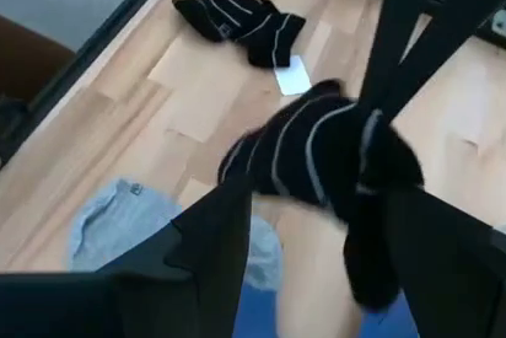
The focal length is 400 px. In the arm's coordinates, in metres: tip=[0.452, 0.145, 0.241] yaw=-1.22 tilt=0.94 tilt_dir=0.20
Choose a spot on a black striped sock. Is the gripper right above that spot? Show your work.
Black striped sock: at (310, 151)
Where the gripper would land: (317, 194)
Error right in the image ≈ -0.002 m
Error up in the image ≈ 0.011 m
Image right, in the arm's axes = (cos(yaw), sin(yaw)) = (cos(-1.22), sin(-1.22)) = (0.344, -0.939)
Image up, in the arm's axes = (-sin(yaw), cos(yaw)) = (0.939, 0.344)
Move = error right · image right + error up · image up = -0.002 · (0.344, -0.939) + 0.011 · (0.939, 0.344) = (0.010, 0.006) m
New position = tip + move = (0.452, 0.145) + (0.010, 0.006) = (0.462, 0.151) m
Distance to move = √(0.010² + 0.006²) = 0.012 m
Lined up (within 0.02 m)? 0.012 < 0.02, so yes
